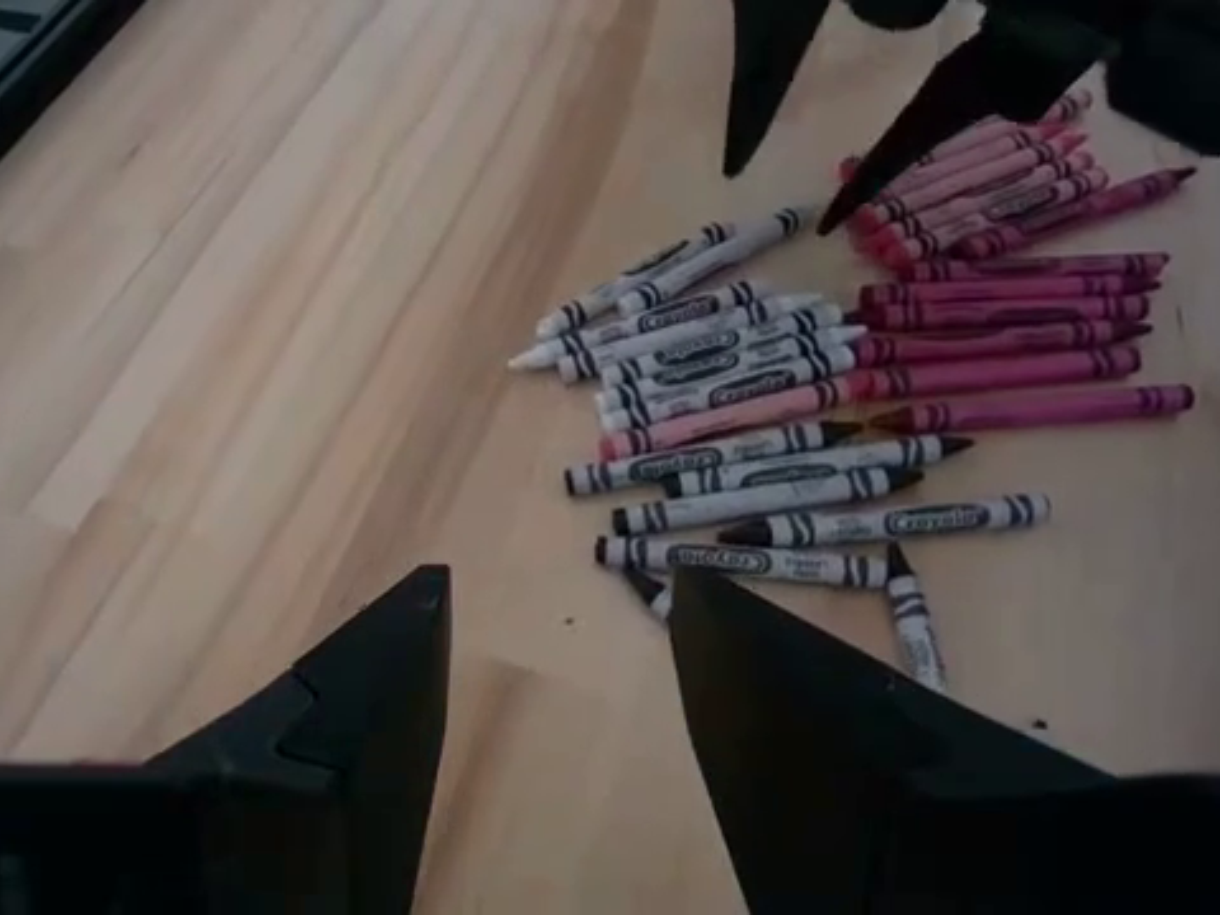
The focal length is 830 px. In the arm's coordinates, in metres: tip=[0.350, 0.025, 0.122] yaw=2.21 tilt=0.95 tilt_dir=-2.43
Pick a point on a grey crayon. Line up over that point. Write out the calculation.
Grey crayon: at (593, 479)
Going straight down, the gripper lands at: (583, 805)
Gap right in the picture ≈ 0.008 m
Gap up in the picture ≈ 0.093 m
Picture right, in the arm's axes = (cos(yaw), sin(yaw)) = (cos(2.21), sin(2.21)) = (-0.597, 0.803)
Picture up, in the arm's axes = (-sin(yaw), cos(yaw)) = (-0.803, -0.597)
Move = gap right × picture right + gap up × picture up = 0.008 × (-0.597, 0.803) + 0.093 × (-0.803, -0.597) = (-0.079, -0.049) m
Goal = tip + move = (0.350, 0.025) + (-0.079, -0.049) = (0.271, -0.024) m
Distance to move = √((-0.079)² + (-0.049)²) = 0.093 m
Already lined up (within 0.02 m)? 0.093 ≥ 0.02, so no
